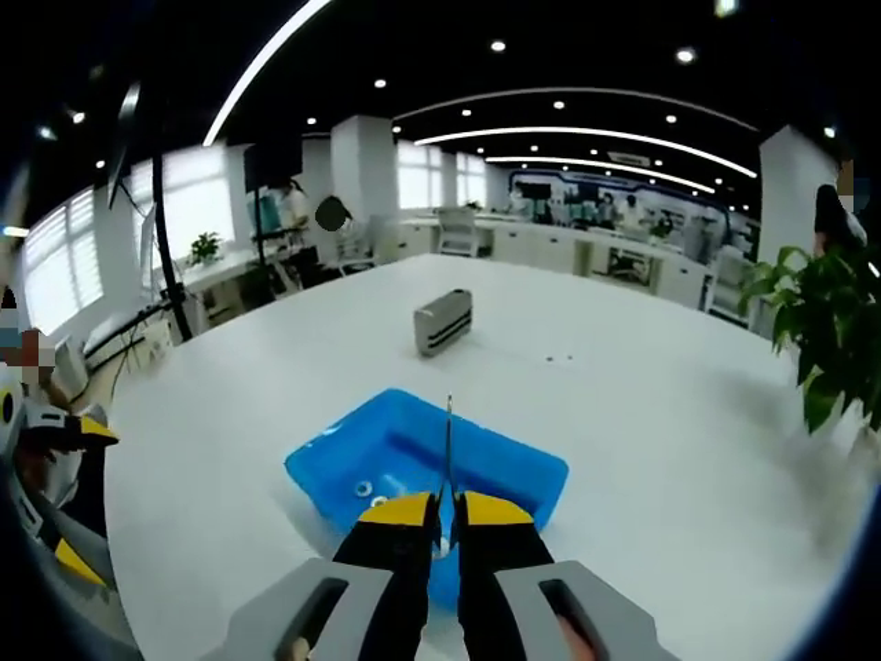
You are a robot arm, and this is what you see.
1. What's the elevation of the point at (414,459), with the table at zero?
0 mm
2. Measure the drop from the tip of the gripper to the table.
90 mm
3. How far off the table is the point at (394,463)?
0 mm
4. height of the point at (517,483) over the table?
19 mm
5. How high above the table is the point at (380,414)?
38 mm
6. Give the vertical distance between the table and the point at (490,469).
20 mm
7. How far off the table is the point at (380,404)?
47 mm
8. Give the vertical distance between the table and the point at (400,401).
48 mm
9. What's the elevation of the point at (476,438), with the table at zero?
44 mm
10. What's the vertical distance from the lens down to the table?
205 mm
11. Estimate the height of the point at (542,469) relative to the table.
43 mm
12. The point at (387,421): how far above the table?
27 mm
